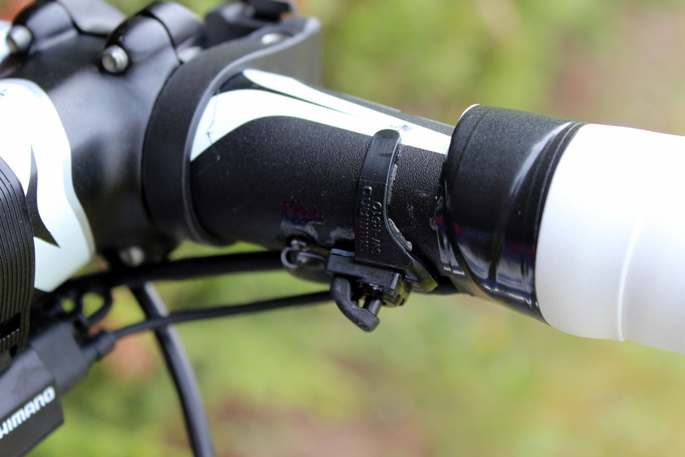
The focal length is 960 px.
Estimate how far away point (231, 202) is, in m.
0.196
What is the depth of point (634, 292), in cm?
16.0
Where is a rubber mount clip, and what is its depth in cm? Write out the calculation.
Location: (375, 246)
Edge pixels: (370, 331), (382, 130)
Size in the image = sqrt((382 - 370)^2 + (331 - 130)^2) = 201 px
True size ≈ 3.8 cm
Distance = focal length * true size / size in the image = 960 * 3.8 / 201 = 18.1 cm
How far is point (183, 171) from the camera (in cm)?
19.6
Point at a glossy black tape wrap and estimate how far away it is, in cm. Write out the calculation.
Location: (498, 200)
Edge pixels: (486, 297), (510, 109)
Size in the image = sqrt((510 - 486)^2 + (297 - 109)^2) = 190 px
True size ≈ 3.3 cm
Distance = focal length * true size / size in the image = 960 * 3.3 / 190 = 16.7 cm
